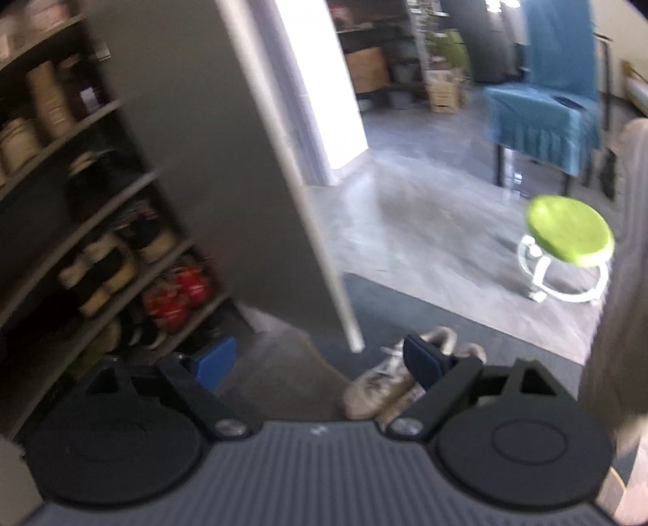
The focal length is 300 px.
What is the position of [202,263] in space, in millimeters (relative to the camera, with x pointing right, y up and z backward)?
(-298, 18, -714)

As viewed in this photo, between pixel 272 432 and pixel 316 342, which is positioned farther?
pixel 316 342

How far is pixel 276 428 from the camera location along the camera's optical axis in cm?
6.0

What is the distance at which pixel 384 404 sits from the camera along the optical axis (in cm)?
56.5

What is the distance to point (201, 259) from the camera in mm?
712

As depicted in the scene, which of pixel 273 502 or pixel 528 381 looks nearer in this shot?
pixel 273 502

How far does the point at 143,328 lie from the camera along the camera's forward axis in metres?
0.640

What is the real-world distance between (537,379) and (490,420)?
0.105 ft

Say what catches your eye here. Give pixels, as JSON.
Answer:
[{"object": "dark mat", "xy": [465, 323]}, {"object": "shoe cabinet", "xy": [102, 225]}]

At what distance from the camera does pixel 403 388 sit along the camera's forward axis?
572mm

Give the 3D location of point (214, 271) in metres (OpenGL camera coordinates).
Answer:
(-0.264, -0.001, -0.712)

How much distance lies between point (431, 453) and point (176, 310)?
732 millimetres

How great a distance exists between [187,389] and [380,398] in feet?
1.857

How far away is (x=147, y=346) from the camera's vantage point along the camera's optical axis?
655 millimetres

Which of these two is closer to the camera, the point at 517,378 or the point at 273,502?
the point at 273,502

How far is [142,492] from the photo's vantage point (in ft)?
0.115

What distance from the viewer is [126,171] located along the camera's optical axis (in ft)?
1.764

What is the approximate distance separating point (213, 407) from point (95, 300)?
2.141 feet
